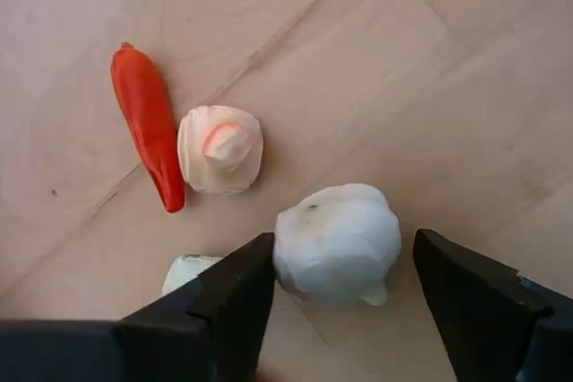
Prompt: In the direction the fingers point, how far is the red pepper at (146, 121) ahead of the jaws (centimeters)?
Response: 1.7 centimeters

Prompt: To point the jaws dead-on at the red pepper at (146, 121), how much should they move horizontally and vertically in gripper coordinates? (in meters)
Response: left 0.065 meters; up 0.040 meters

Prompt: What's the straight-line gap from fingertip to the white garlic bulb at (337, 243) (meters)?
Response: 0.023 meters

